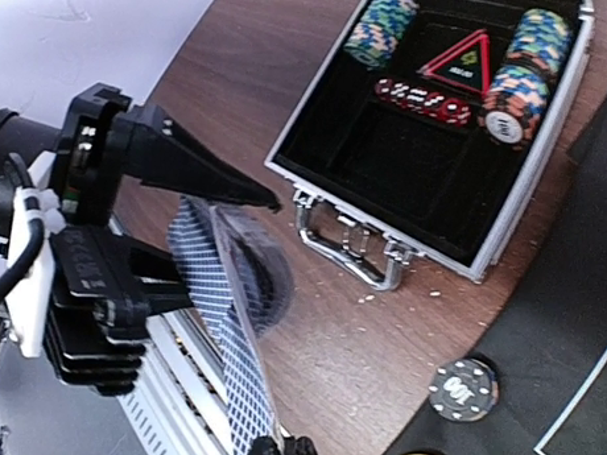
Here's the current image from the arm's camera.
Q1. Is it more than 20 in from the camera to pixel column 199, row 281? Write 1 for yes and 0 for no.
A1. 0

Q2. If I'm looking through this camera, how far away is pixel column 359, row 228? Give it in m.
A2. 0.326 m

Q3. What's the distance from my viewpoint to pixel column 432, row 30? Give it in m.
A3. 0.354 m

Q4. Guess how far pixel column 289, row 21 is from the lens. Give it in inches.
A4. 18.9 in

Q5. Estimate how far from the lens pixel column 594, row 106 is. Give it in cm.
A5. 26.3 cm

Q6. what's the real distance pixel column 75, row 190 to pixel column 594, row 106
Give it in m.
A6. 0.320 m

